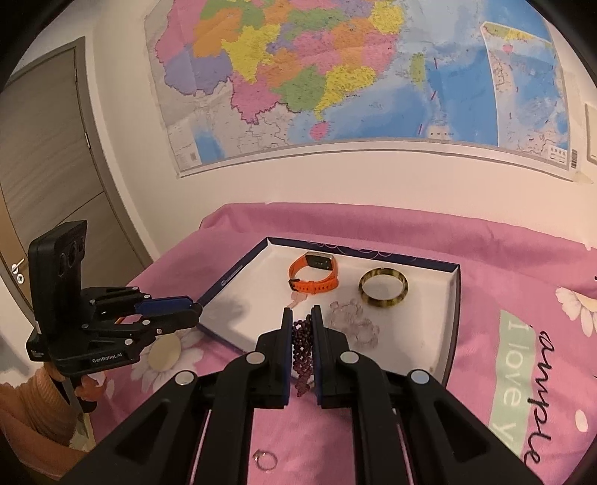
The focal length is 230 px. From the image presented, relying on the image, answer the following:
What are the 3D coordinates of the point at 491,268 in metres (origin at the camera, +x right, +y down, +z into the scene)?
(0.252, 0.013, 0.221)

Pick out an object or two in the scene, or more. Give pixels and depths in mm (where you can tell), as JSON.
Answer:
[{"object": "purple beaded bracelet", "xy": [302, 347]}, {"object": "small silver ring", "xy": [266, 461]}, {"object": "tray", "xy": [452, 298], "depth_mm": 219}]

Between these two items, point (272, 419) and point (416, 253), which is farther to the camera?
point (416, 253)

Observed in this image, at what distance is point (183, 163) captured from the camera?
57.7cm

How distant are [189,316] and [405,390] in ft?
0.59

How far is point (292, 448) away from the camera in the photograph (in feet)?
0.47

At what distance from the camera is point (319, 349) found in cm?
8.3

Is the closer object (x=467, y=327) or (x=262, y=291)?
(x=467, y=327)

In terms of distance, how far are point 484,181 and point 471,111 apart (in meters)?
0.10

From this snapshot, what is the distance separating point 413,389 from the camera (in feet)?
0.18

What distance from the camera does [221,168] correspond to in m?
0.51

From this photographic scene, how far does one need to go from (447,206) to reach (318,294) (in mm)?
237

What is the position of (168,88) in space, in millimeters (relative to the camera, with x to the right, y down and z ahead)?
(-360, -465, 420)

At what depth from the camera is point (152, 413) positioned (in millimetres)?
43

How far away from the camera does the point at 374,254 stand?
287 millimetres

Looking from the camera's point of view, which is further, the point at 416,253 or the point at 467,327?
the point at 416,253

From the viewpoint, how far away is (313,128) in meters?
0.33

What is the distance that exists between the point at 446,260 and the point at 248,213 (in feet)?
1.36
